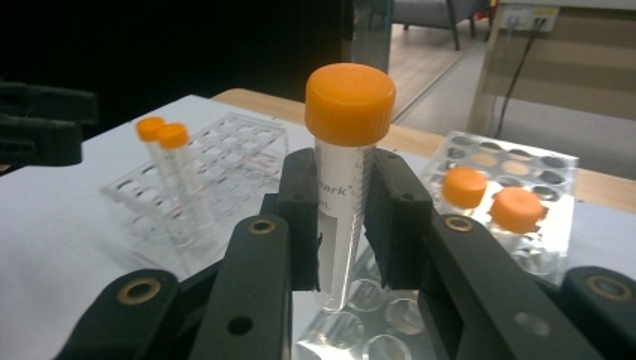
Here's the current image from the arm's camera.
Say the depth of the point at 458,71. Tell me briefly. 2727 mm or so.
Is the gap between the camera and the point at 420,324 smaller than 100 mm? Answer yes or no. No.
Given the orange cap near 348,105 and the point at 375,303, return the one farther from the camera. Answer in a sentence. The more distant is the point at 375,303.
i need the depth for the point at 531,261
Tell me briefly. Roughly 184 mm.
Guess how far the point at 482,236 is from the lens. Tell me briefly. 69 mm.
